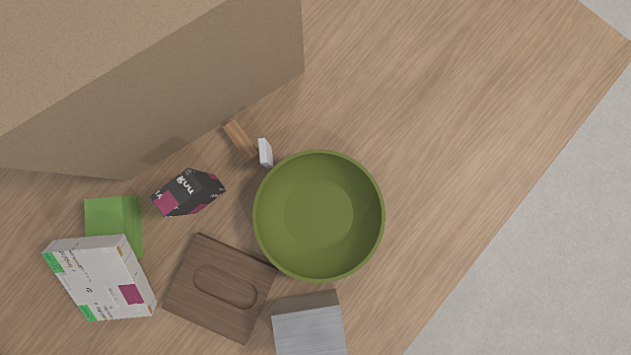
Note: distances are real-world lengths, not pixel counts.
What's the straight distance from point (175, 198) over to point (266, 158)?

About 9.5 cm.

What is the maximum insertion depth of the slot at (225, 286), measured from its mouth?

About 0.6 cm.

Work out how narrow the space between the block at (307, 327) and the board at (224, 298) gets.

About 1.2 cm.

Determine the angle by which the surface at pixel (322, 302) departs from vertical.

About 0°.

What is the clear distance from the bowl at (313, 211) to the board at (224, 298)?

About 1.5 cm.

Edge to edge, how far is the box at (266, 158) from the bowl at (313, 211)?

About 0.5 cm.

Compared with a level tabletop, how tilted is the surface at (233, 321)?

About 0°.

